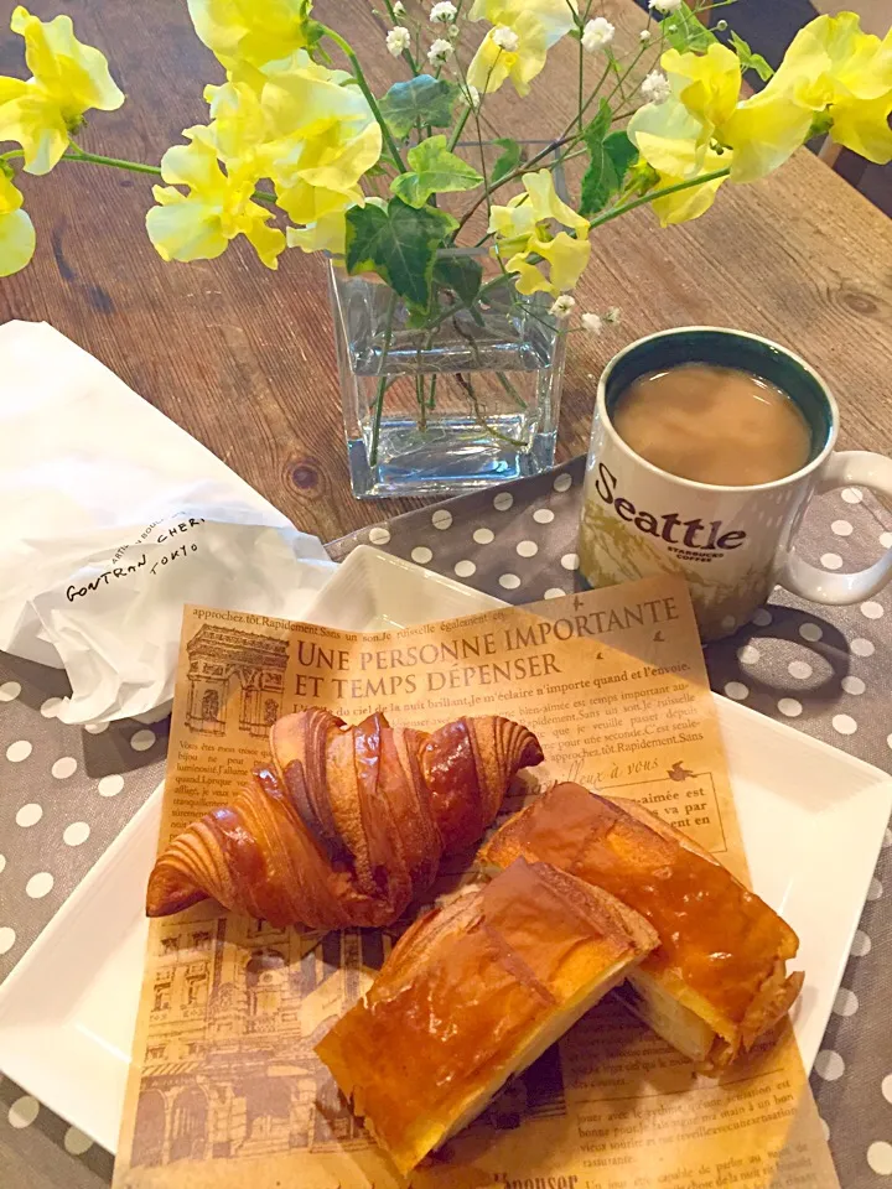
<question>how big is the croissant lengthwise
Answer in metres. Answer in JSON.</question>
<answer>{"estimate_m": 0.141}</answer>
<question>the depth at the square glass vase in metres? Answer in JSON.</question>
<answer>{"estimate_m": 0.555}</answer>
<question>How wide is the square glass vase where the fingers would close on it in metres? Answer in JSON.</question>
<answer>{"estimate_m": 0.091}</answer>
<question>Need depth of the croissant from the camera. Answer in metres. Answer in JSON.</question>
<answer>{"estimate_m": 0.452}</answer>
